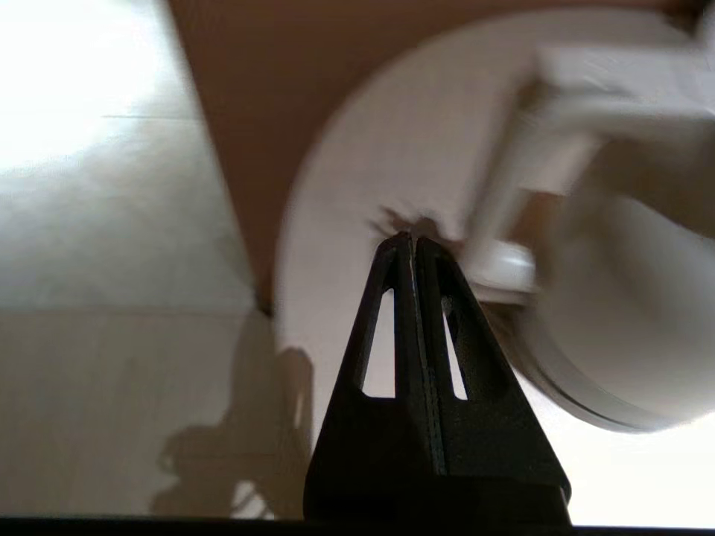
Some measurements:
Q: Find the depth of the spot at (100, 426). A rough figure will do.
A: 105 centimeters
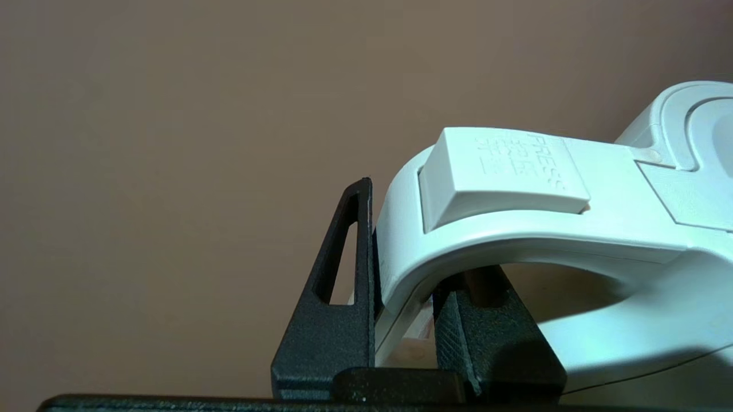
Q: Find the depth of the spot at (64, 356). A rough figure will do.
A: 37 centimeters
